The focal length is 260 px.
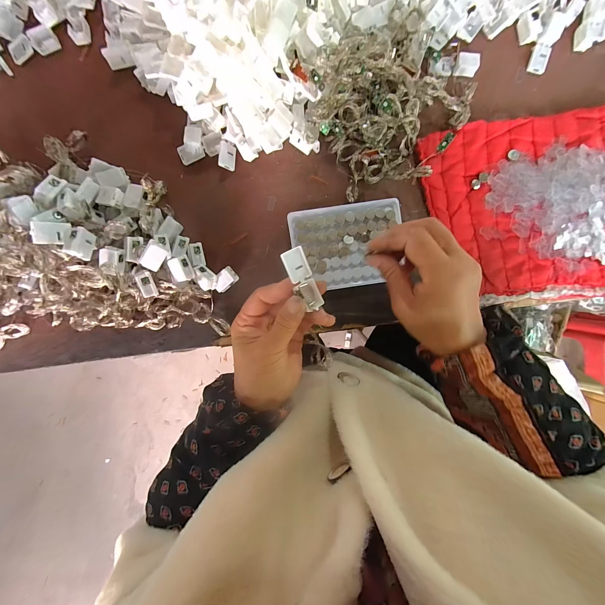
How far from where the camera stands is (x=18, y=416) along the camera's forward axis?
100.2 cm

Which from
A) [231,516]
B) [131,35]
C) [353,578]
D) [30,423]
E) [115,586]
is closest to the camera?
[353,578]

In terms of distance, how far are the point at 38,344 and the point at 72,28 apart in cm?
36.4

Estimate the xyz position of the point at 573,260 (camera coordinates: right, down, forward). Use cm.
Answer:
(32.0, -5.0, 31.2)

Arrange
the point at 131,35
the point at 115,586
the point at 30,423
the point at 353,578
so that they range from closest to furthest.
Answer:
the point at 353,578 < the point at 115,586 < the point at 131,35 < the point at 30,423

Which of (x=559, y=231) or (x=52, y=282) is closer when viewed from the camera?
(x=52, y=282)

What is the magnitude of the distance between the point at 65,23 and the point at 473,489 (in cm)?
59.6

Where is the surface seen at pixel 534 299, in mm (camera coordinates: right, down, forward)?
(281, -3, 319)

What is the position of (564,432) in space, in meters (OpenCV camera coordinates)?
(0.226, 0.112, 0.227)

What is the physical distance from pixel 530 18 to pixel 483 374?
0.405 meters

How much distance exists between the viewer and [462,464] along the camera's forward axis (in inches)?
7.41

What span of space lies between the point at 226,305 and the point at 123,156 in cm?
20.3

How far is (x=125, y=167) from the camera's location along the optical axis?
0.976ft

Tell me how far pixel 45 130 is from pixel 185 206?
16.5 cm

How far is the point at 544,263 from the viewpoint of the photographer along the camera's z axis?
1.030 feet

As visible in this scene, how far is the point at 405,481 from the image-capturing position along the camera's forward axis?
0.188 m

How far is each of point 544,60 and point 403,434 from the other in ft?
1.487

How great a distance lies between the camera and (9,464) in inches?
39.56

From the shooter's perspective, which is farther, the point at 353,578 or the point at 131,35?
the point at 131,35

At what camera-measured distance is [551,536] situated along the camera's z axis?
0.153m

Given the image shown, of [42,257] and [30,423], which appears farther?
[30,423]

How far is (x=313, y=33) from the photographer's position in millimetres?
269

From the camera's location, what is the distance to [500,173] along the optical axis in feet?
1.018
